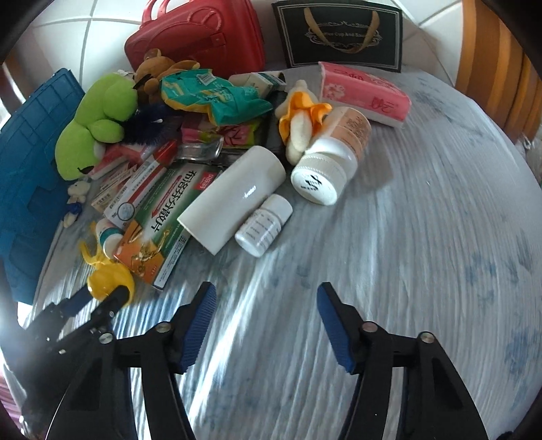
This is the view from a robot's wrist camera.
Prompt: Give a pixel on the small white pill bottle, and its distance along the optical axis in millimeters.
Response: x=264, y=225, 165 mm

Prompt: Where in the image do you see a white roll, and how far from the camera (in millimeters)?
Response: x=234, y=196, 169 mm

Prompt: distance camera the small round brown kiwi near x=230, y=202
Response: I can't tell, because I don't see any small round brown kiwi.

